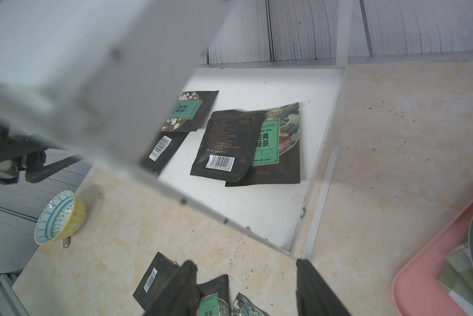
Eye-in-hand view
Is the pink tray at pixel (419, 269) right of the gripper or left of it?
Options: right | left
-> right
aligned with the sachets at pixel (228, 144) within 2 in?
Options: Yes | No
-> Yes
by how far is the pink tray at pixel (419, 269) above or below the gripper axis in the wrist cam image
Options: up: 5.6 in | down: 5.6 in
-> down: 5.6 in
How far forward is the pink tray at pixel (419, 269), measured from the fingertips along where the gripper points?
Options: 37.0 in | 3.8 in | 8.1 in | 17.3 in
-> 3.8 in
How far ahead of the fingertips is the sachets at pixel (228, 144), measured along the gripper's pointing direction?
Options: 5.6 in | 8.1 in | 3.9 in
-> 5.6 in
